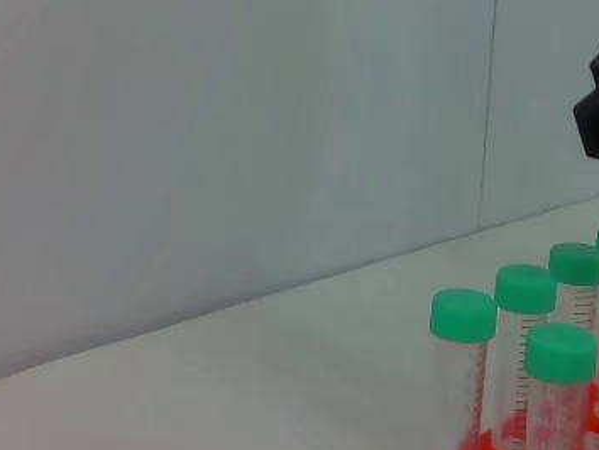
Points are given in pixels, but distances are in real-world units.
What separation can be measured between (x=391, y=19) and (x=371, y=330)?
20.8 cm

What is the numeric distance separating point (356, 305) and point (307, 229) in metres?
0.063

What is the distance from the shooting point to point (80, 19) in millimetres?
529

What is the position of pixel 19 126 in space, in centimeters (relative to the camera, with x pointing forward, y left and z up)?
(52.5, 13.9, 5.0)

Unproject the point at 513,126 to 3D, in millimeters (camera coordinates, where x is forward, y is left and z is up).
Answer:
(776, -164, 76)

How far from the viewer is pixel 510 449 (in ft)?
1.204

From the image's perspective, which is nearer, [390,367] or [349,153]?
[390,367]

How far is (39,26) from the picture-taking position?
0.517m

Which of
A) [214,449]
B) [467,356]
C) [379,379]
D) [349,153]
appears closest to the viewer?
[467,356]

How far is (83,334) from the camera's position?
58.1cm

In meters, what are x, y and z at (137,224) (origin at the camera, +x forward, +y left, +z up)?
(0.584, 0.090, 0.001)

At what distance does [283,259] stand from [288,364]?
0.115 metres

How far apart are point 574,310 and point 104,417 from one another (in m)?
0.238

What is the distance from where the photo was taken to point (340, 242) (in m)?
0.689

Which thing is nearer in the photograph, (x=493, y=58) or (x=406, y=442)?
(x=406, y=442)

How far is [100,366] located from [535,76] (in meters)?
0.407

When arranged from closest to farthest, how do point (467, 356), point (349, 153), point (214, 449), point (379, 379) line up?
point (467, 356) < point (214, 449) < point (379, 379) < point (349, 153)

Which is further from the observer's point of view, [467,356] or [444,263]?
[444,263]

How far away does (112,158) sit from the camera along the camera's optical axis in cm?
56.3

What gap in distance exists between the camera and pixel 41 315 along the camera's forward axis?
0.562 m

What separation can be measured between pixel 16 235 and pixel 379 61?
260 mm

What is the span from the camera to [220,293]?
635mm

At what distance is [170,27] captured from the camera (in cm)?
56.3
